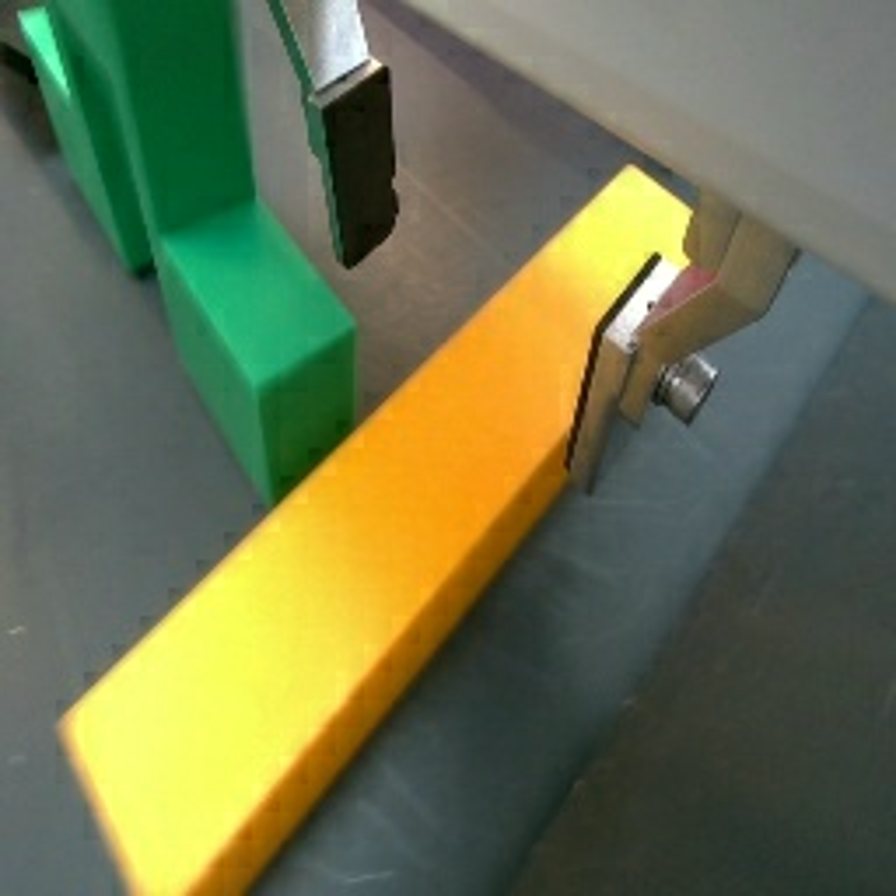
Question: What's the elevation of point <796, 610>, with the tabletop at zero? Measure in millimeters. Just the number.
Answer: 29

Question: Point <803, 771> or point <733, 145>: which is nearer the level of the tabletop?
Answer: point <803, 771>

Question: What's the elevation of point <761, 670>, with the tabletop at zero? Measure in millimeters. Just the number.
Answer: 29

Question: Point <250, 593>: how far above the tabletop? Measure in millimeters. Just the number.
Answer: 36

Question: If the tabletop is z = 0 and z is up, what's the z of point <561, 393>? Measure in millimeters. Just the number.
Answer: 36

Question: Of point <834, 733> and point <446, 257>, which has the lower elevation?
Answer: point <446, 257>

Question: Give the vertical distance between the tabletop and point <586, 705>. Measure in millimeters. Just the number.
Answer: 0

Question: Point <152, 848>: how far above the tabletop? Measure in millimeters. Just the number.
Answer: 36

